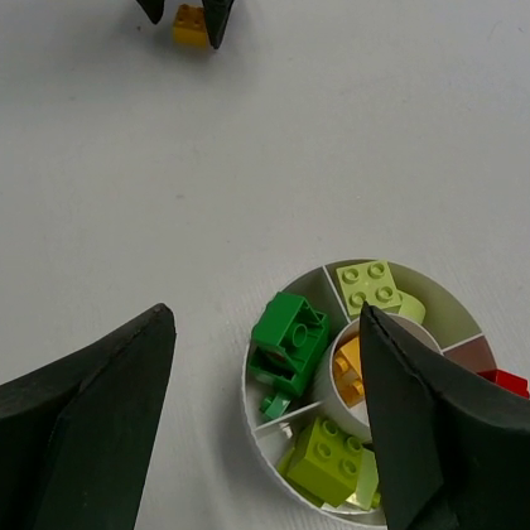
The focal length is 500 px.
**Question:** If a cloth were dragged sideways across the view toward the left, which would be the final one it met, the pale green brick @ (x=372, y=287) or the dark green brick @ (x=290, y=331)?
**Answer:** the dark green brick

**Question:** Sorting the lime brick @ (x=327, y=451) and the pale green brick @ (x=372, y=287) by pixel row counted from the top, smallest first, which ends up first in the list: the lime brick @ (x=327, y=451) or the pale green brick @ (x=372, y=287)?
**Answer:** the pale green brick

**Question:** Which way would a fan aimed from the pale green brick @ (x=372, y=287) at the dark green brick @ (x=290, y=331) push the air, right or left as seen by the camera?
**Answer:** left

